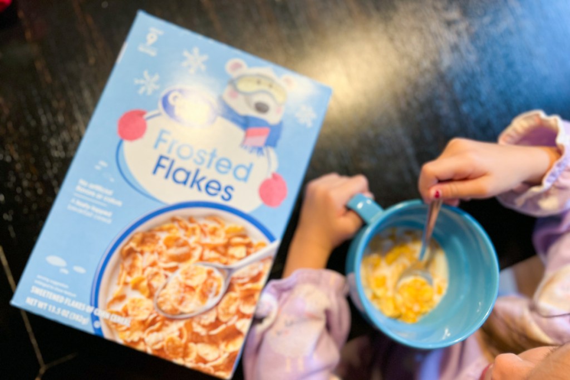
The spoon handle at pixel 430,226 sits 547 millimeters from the camera.
